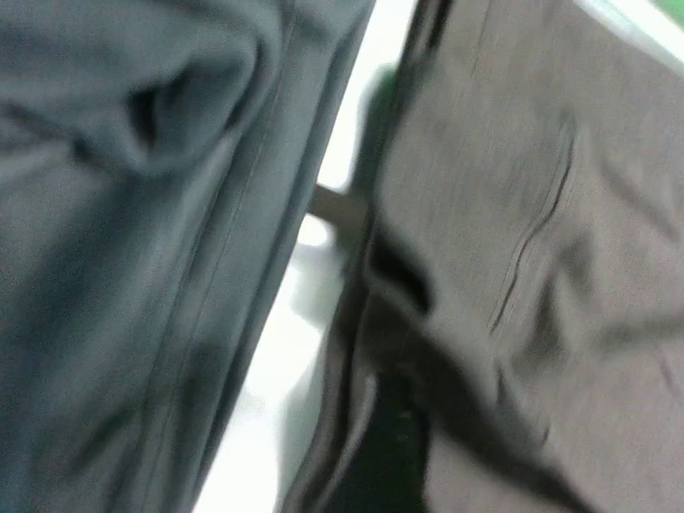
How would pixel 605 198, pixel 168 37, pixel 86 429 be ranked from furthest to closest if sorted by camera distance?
pixel 605 198
pixel 86 429
pixel 168 37

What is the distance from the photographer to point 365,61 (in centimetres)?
17.1

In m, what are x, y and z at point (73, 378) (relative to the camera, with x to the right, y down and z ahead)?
(-0.051, 0.023, 0.122)

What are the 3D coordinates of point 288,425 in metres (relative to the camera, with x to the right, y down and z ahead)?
(-0.013, 0.042, 0.158)

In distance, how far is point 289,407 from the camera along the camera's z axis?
15.9 centimetres

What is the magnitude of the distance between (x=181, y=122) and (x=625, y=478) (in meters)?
0.190

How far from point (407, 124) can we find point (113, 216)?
0.275ft

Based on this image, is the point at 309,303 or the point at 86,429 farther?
the point at 309,303

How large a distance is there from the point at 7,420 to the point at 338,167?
94mm

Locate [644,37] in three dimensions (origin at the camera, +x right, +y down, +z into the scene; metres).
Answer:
(0.104, -0.076, 0.227)

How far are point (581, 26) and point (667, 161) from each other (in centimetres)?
6.1

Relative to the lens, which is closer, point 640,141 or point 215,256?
point 215,256

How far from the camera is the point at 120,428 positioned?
0.128 m

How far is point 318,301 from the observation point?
0.538ft

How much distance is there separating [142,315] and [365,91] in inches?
3.28

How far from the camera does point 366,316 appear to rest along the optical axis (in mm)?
169

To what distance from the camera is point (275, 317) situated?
15.7 centimetres

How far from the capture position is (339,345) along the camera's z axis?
16.6 centimetres

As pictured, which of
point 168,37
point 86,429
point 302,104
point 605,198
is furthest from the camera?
point 605,198

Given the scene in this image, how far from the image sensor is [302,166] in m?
0.157

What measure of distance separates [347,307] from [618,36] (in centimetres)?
13.8

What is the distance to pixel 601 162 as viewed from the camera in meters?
0.218

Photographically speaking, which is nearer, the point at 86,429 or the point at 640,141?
the point at 86,429
